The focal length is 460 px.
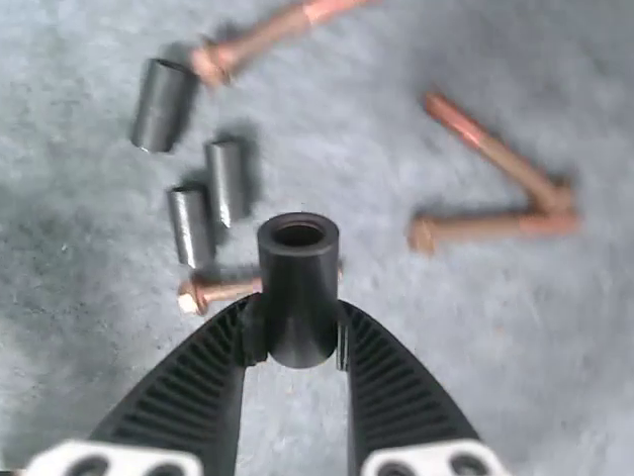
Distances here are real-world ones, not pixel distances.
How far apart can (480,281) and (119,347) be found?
7.13 inches

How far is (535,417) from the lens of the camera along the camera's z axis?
0.815 ft

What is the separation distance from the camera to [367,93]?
0.18 m

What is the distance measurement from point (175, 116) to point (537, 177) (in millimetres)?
149

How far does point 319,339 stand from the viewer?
120 millimetres

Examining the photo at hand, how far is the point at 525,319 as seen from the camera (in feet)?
0.74

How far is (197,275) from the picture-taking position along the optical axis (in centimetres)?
21.9

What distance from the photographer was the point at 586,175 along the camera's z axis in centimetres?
19.7

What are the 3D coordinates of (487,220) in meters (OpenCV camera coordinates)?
(0.076, -0.008, 0.205)

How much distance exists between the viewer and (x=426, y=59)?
7.08 inches

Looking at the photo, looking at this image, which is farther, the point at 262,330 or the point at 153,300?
the point at 153,300

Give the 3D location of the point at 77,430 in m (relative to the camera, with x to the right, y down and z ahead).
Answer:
(-0.132, 0.105, 0.254)

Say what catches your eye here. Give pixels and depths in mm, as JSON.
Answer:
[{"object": "held sleeve", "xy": [296, 287], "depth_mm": 110}]

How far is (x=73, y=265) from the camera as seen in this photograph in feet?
0.71

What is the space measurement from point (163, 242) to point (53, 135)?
6.3cm

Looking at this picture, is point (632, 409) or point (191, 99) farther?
point (632, 409)

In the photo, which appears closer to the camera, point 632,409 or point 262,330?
point 262,330

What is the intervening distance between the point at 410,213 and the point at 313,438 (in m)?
0.14
